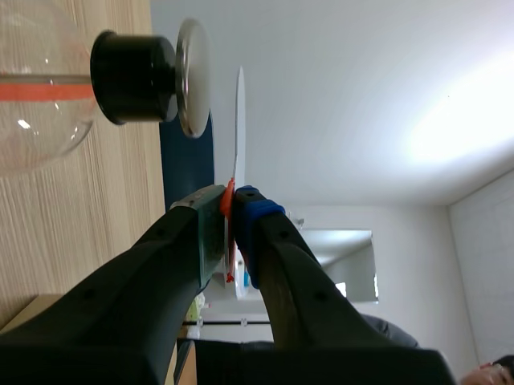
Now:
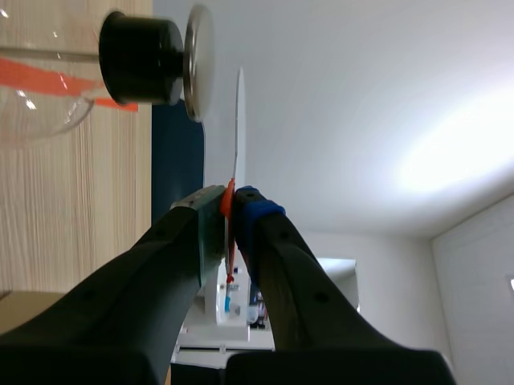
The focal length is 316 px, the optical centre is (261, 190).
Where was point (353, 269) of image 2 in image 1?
[369, 239]
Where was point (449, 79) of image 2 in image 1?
[465, 39]
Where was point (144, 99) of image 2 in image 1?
[140, 119]
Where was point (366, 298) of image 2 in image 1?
[383, 267]
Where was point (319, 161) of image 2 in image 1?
[330, 134]
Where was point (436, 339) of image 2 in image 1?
[454, 305]
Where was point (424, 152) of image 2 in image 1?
[439, 119]
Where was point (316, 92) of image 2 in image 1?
[324, 64]
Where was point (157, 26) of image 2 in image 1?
[147, 44]
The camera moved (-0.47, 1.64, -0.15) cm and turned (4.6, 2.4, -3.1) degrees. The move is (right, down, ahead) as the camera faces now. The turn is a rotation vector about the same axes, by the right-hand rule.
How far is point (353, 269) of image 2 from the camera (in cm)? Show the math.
Same point in image 1: (369, 239)
Lens distortion: small
Without the rotation = (369, 239) rotated by (-4.6, -2.4, 3.1) degrees = (353, 270)
Disparity in y = 270 - 269 = 1 px, too small to triangulate
Depth by eye ≈ 268.6 cm
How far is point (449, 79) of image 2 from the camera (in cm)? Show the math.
Same point in image 1: (465, 39)
Lens distortion: small
Without the rotation = (465, 39) rotated by (-4.6, -2.4, 3.1) degrees = (447, 83)
Disparity in y = 83 - 79 = 4 px, too small to triangulate
Depth by eye ≈ 121.1 cm
